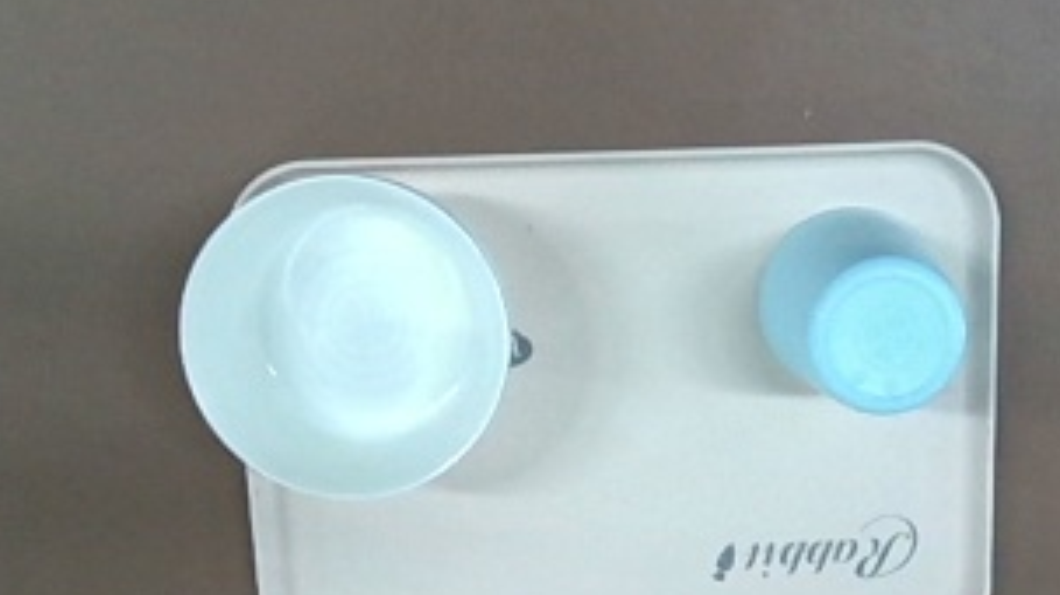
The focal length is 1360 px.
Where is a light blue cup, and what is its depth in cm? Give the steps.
Pixel: (862, 313)
Edges: (800, 376), (924, 252)
Apparent span = sqrt((924 - 800)^2 + (376 - 252)^2) = 175 px
Physical span ≈ 5.8 cm
Distance from the camera = focal length * physical span / apparent span = 1360 * 5.8 / 175 = 45.1 cm
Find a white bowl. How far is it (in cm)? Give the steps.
Pixel: (341, 302)
Edges: (180, 336), (509, 336)
Apparent span = 509 - 180 = 329 px
Physical span ≈ 11.7 cm
Distance from the camera = focal length * physical span / apparent span = 1360 * 11.7 / 329 = 48.4 cm
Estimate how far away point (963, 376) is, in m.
0.559
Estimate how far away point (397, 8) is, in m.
0.521
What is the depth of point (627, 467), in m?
0.561
